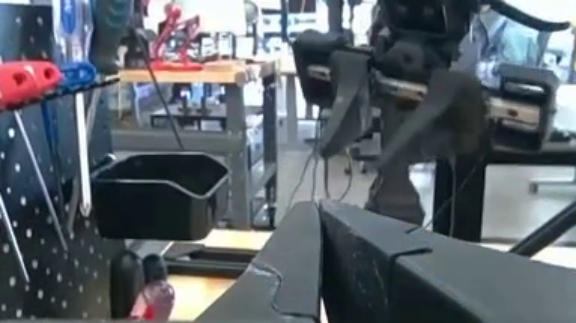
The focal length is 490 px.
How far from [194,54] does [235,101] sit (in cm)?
30.7

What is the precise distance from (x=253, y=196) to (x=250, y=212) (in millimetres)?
118

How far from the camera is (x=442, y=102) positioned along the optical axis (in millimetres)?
298

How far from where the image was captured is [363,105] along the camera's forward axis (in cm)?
34.6

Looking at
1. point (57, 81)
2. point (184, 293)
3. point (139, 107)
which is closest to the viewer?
point (57, 81)

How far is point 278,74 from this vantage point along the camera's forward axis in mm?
2810

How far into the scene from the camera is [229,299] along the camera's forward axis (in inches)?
2.56

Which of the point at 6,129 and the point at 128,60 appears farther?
the point at 128,60

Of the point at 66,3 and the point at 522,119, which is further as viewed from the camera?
the point at 66,3

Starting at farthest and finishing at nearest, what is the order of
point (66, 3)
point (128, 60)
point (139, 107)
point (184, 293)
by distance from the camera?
point (139, 107) > point (128, 60) > point (184, 293) > point (66, 3)

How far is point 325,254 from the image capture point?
0.09m

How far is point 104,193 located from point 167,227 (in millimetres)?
59

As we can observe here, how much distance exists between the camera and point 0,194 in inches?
12.70

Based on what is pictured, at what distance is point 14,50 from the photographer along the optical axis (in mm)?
341

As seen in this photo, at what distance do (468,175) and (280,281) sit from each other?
4.180 feet

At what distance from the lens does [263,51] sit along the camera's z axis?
2.83m

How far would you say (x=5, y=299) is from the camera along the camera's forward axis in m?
0.33

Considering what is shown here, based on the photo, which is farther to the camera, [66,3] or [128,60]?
[128,60]

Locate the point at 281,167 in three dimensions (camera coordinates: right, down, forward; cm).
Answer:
(-4.2, 3.8, 326.1)

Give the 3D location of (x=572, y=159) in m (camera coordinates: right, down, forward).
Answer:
(0.674, -0.004, 1.159)

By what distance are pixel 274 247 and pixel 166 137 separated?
257.0 cm

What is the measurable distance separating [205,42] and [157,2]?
0.945 ft

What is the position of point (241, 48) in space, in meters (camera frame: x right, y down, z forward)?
(-0.236, -0.570, 2.439)
